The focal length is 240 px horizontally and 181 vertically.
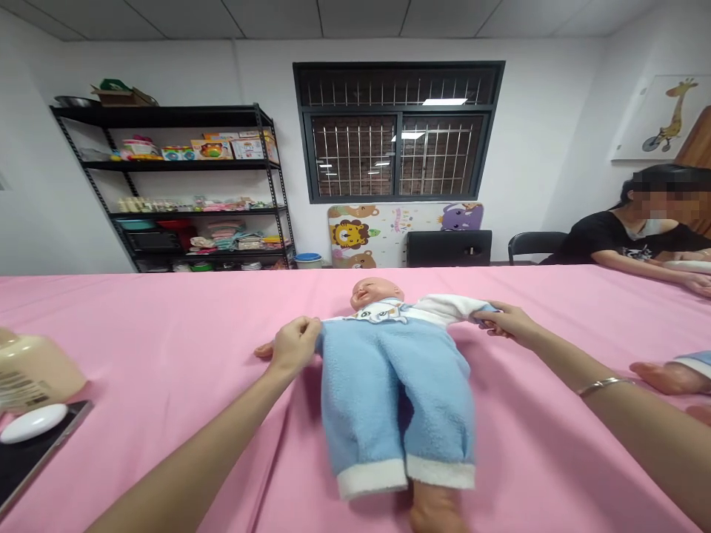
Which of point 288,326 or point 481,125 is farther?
point 481,125

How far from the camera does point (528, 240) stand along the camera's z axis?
139.4 cm

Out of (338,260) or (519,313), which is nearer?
(519,313)

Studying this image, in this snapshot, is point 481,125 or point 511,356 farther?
point 481,125

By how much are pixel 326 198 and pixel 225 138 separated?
0.98m

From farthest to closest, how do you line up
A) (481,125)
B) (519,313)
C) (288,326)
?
(481,125), (519,313), (288,326)

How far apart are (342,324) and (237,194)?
2.31m

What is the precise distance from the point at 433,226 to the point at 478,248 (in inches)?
24.04

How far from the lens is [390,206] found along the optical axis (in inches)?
89.43

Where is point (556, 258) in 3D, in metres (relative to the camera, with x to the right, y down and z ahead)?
(1.120, -0.057, 1.307)

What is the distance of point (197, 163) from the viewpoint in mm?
2011

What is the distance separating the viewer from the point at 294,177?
2174 millimetres

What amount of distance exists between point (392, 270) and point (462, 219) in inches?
76.20

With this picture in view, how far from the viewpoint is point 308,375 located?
0.36 m

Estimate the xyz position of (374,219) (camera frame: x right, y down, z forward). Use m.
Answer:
(0.188, -0.599, 2.266)

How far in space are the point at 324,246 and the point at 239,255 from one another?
84.9cm

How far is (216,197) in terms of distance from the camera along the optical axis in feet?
7.29

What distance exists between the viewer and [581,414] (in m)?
0.31

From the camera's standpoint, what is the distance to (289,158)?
214.6 cm

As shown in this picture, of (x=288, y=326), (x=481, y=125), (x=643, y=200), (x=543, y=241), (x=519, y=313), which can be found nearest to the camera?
(x=288, y=326)

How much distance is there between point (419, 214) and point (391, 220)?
304mm

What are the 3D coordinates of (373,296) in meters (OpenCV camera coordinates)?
(0.038, 0.082, 0.482)

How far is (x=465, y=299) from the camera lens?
0.43 meters
